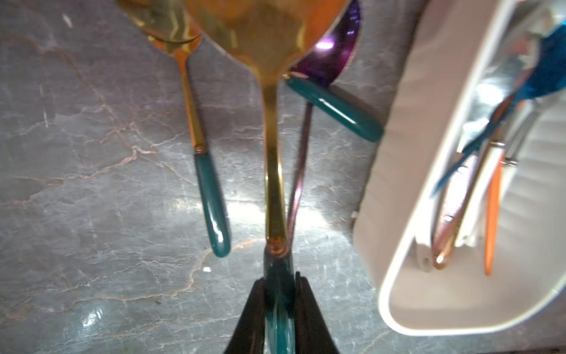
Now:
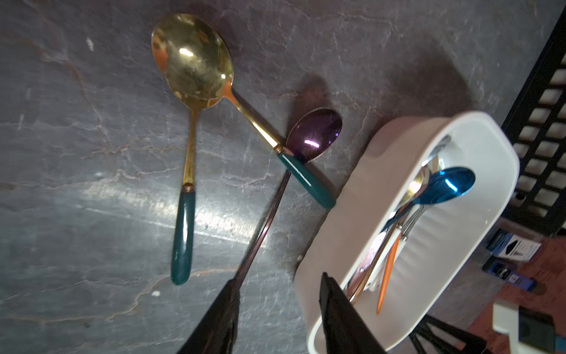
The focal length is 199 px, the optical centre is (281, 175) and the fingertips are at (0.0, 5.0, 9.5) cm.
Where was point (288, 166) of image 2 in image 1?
[308, 97]
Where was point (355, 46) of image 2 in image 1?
out of view
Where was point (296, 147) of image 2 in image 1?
[310, 69]
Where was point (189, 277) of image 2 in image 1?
[231, 249]
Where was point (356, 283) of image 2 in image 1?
[443, 238]
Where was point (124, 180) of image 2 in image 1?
[142, 156]
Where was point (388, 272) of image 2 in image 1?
[493, 215]
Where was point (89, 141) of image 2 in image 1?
[100, 123]
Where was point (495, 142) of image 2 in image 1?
out of view
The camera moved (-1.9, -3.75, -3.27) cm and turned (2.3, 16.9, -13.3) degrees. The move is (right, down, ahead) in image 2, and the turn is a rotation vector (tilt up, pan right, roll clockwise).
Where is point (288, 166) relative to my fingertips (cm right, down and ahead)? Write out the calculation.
Same point in image 1: (308, 97)
Lens distortion: small
With the camera's turn undone = (308, 97) rotated by (-2.3, -16.9, 13.3) degrees = (265, 108)
Disparity in y = 108 - 166 = -58 px
Pixels from centre = 108 - 175 = -67 px
Depth = (focal length · move down - pixels from centre · move ahead) / disparity = (199 · (-3.75) - (-67) · (-3.27)) / (-58) = (-746.25 - 219.09) / (-58) = -965.34 / (-58) = 16.6 cm
Right of the camera = (x - centre x) · depth / focal length = (288 - 281) · 16.6 / 199 = 0.6 cm
Down from the camera = (y - centre y) · depth / focal length = (166 - 175) · 16.6 / 199 = -0.8 cm
Offset = (right, down, depth) - fingertips = (0.6, -0.8, 16.6) - (0.0, 5.0, 9.5) = (0.6, -5.8, 7.1) cm
Between the fingers? no
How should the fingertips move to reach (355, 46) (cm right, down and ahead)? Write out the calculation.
Same point in image 1: out of view, so can't triangulate
Depth ≈ 16.2 cm
Right of the camera ≈ 6.1 cm
Down from the camera ≈ -9.9 cm
Offset = (right, down, depth) - fingertips = (6.1, -9.9, 16.2) - (0.0, 5.0, 9.5) = (6.1, -14.9, 6.7) cm
Between the fingers? no
